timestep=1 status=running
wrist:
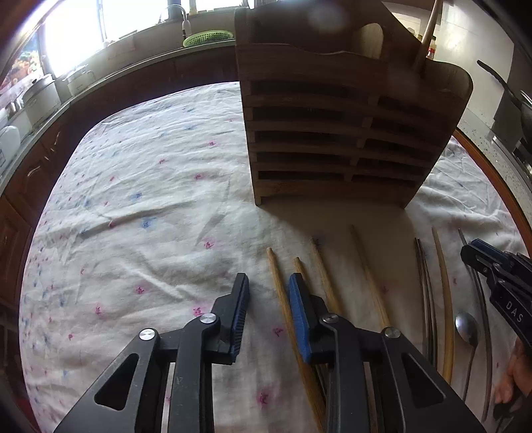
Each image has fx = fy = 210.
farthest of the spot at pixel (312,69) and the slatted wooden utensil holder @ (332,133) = slatted wooden utensil holder @ (332,133)
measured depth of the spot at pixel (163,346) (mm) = 64
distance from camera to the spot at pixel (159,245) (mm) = 149
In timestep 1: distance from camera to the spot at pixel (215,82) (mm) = 916
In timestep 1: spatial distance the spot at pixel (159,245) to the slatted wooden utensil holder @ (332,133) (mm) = 151
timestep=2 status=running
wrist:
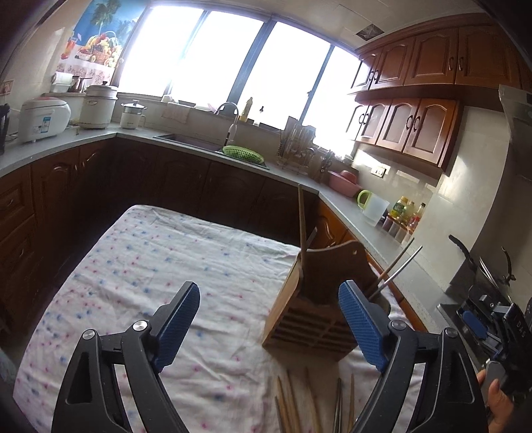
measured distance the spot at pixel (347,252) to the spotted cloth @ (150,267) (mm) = 346
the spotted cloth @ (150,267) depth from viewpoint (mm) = 338
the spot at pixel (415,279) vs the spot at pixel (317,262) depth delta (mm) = 346
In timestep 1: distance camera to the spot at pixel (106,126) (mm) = 291
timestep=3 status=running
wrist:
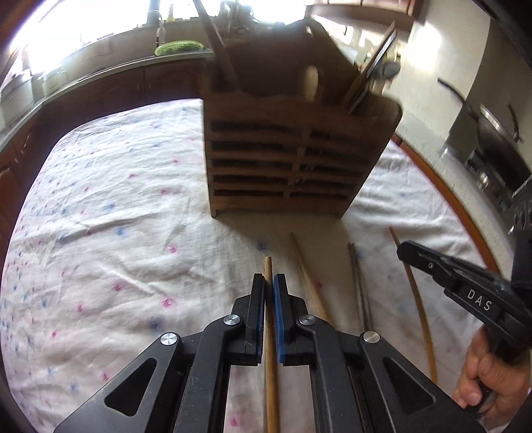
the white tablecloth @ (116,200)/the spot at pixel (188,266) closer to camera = spot at pixel (188,266)
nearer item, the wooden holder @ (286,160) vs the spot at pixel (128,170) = wooden holder @ (286,160)
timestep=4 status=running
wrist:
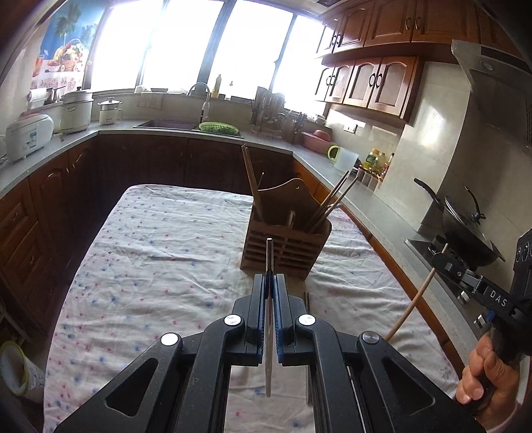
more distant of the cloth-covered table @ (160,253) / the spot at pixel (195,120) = spot at pixel (195,120)
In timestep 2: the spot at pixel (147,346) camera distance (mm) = 60
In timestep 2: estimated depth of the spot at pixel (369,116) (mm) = 1424
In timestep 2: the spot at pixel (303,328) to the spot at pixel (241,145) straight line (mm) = 1681
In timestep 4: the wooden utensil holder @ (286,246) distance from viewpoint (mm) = 404
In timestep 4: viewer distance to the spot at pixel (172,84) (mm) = 1481
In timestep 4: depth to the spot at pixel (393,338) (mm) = 294
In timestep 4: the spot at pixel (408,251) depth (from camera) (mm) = 592
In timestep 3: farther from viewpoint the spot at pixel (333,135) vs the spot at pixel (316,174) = spot at pixel (316,174)
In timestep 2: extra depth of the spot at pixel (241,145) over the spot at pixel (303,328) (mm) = 1413
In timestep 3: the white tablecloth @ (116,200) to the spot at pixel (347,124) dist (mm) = 236
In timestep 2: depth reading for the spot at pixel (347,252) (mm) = 283
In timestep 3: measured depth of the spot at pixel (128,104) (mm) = 814
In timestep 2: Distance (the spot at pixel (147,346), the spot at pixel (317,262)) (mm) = 254
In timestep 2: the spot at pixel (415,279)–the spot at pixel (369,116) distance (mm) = 1434
